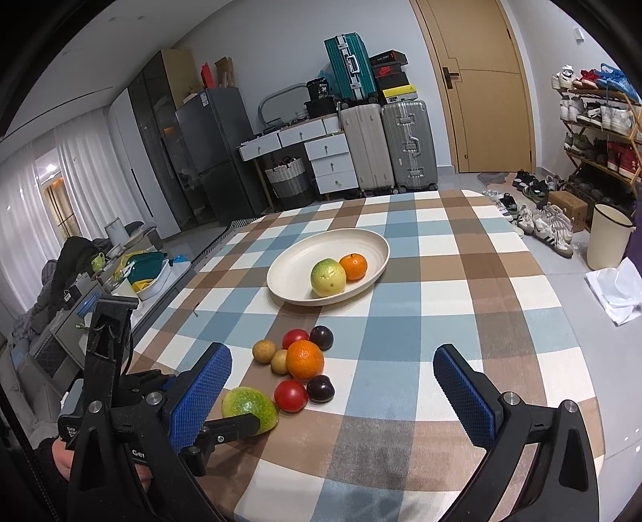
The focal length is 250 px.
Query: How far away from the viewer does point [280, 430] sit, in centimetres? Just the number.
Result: 20.1
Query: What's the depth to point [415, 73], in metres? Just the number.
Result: 1.505
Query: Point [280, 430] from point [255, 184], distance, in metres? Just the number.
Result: 2.369
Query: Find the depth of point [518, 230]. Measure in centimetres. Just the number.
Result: 102.2
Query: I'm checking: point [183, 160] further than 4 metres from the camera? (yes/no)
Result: no
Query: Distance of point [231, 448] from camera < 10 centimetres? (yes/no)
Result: no
